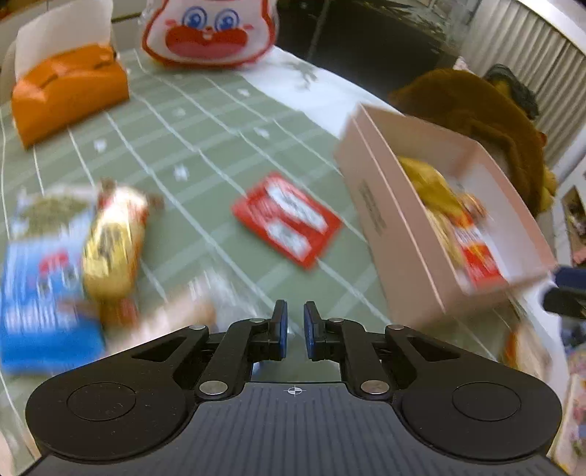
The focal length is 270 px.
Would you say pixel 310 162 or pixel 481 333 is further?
pixel 310 162

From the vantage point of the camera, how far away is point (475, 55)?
2672mm

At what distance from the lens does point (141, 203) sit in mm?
164

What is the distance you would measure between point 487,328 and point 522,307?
9.1cm

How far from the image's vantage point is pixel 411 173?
235 millimetres

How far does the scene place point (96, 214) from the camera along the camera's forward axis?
0.504 feet

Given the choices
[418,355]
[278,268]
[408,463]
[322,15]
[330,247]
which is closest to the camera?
[408,463]

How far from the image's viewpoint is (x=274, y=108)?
307 millimetres

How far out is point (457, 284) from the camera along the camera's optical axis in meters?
0.133

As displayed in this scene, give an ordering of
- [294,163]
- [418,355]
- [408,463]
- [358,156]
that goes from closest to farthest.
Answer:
1. [408,463]
2. [418,355]
3. [358,156]
4. [294,163]

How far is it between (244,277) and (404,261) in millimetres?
108

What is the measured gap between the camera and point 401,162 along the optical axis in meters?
0.248

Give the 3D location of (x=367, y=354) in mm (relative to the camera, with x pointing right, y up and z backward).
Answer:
(23, -34, -77)

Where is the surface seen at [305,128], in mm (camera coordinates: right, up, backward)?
(14, 130, -296)

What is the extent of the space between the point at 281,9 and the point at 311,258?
87.01 inches

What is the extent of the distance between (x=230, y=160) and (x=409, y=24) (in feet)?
6.199

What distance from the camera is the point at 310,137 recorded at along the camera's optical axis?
28.6 cm

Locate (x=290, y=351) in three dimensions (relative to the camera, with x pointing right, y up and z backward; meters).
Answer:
(-0.002, -0.066, -0.158)

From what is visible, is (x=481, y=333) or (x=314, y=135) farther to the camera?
(x=314, y=135)

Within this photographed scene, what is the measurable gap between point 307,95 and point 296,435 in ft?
1.283

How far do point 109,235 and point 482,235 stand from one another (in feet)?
1.186

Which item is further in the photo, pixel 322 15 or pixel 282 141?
pixel 322 15

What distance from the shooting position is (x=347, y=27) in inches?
60.79
